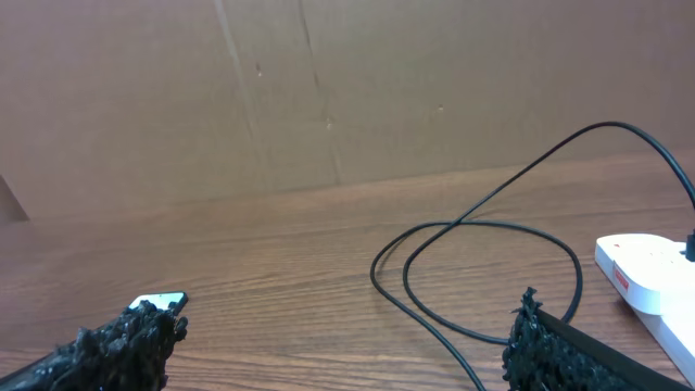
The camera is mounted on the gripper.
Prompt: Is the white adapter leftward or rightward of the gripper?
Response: right

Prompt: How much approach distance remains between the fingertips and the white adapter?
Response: 14.2 cm

